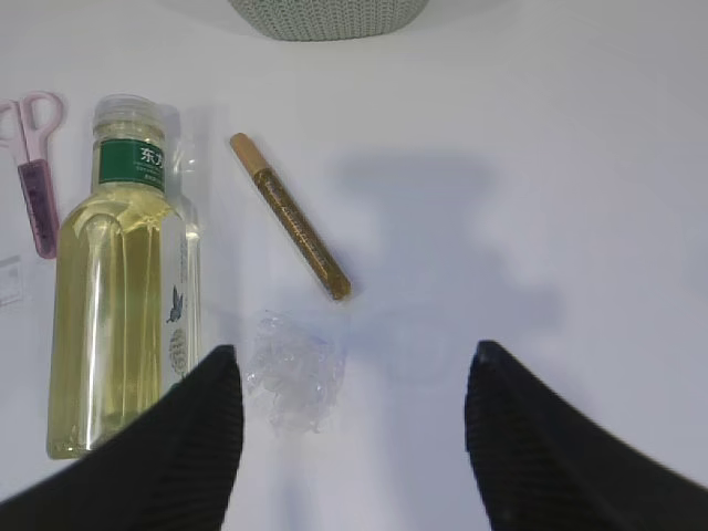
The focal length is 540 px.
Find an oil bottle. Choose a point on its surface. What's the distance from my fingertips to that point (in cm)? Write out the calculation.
Where the fingertips would meet: at (351, 358), depth: about 12.1 cm
Oil bottle: at (116, 278), depth: about 28.5 cm
Forward = object depth - fingertip depth = 28.5 - 12.1 = 16.4 cm
Right of the fingertips: about -12.4 cm
Down from the fingertips: about -0.8 cm
Total distance = sqrt(forward^2 + right^2 + down^2) = sqrt(16.4^2 + (-12.4)^2 + (-0.8)^2) = 20.6 cm
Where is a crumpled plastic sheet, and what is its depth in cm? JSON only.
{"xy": [293, 371], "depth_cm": 32.0}
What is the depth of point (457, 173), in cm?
34.6
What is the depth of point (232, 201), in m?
0.353
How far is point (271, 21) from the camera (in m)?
0.349
